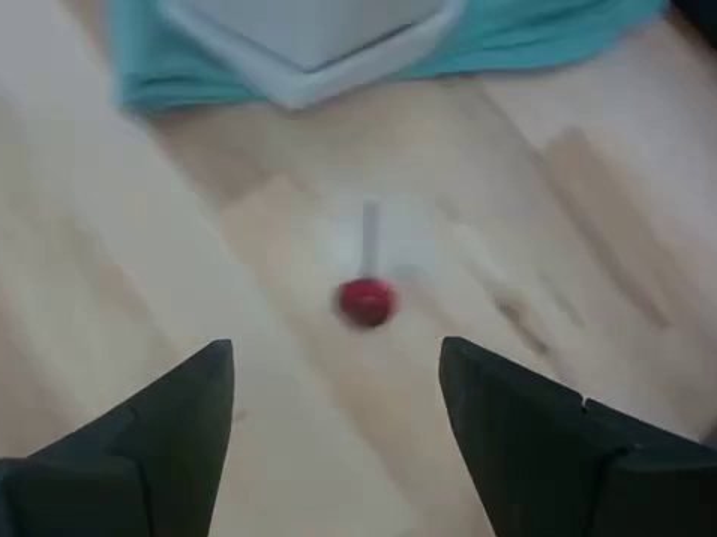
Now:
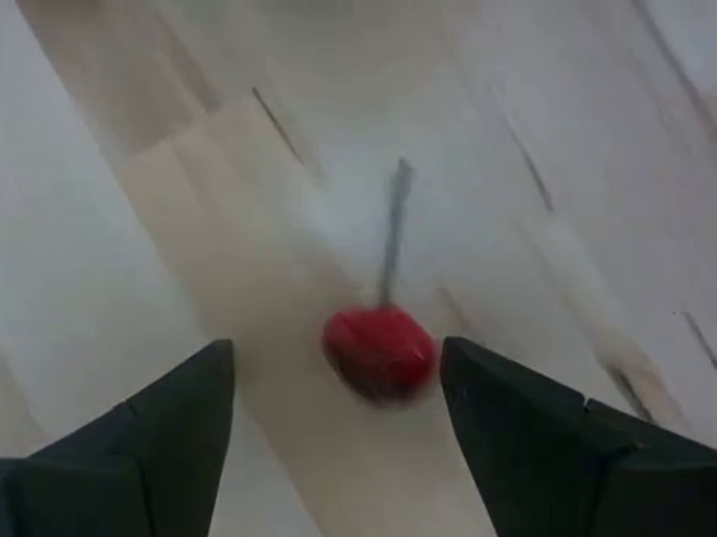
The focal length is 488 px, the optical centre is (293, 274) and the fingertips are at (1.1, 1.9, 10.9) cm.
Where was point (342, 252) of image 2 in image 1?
[341, 251]
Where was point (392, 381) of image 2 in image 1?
[376, 316]
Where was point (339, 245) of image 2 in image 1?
[339, 248]
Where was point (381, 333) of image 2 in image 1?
[367, 291]
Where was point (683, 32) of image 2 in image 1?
[521, 117]
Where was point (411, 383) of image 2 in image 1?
[386, 315]
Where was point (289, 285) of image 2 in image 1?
[313, 272]
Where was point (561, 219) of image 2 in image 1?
[462, 223]
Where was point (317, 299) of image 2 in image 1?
[329, 277]
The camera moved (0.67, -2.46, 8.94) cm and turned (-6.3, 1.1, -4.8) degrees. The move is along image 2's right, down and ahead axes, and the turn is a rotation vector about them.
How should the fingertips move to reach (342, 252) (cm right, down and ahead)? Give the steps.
Match in image 1: (341, 251)
Lens distortion: small
Without the rotation = (341, 251) rotated by (6.3, -1.1, 4.8) degrees = (336, 201)
Shift in y = 201 − 252 = -51 px
Pixels from centre = 201 − 274 = -73 px
Depth = (focal length × move down − pixels from centre × move ahead) / shift = (488 × (-2.46) − (-73) × 8.94) / (-51) = (-1200.48 − (-652.62)) / (-51) = -547.86 / (-51) = 10.7 cm
Right of the camera = (x − centre x) × depth / focal length = (342 − 293) × 10.7 / 488 = 1.1 cm
Down from the camera = (y − centre y) × depth / focal length = (252 − 274) × 10.7 / 488 = -0.5 cm
From the fingertips = (right, down, depth) − fingertips = (1.1, -0.5, 10.7) − (1.1, 1.9, 10.9) = (0.0, -2.4, -0.2) cm
Between the fingers? no
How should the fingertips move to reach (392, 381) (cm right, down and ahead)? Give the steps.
Match in image 1: (376, 316)
Lens distortion: small
Without the rotation = (376, 316) rotated by (6.3, -1.1, 4.8) degrees = (365, 269)
Shift in y = 269 − 381 = -112 px
Pixels from centre = 269 − 274 = -5 px
Depth = (focal length × move down − pixels from centre × move ahead) / shift = (488 × (-2.46) − (-5) × 8.94) / (-112) = (-1200.48 − (-44.7)) / (-112) = -1155.78 / (-112) = 10.3 cm
Right of the camera = (x − centre x) × depth / focal length = (392 − 293) × 10.3 / 488 = 2.1 cm
Down from the camera = (y − centre y) × depth / focal length = (381 − 274) × 10.3 / 488 = 2.3 cm
From the fingertips = (right, down, depth) − fingertips = (2.1, 2.3, 10.3) − (1.1, 1.9, 10.9) = (1.0, 0.4, -0.6) cm
Between the fingers? yes
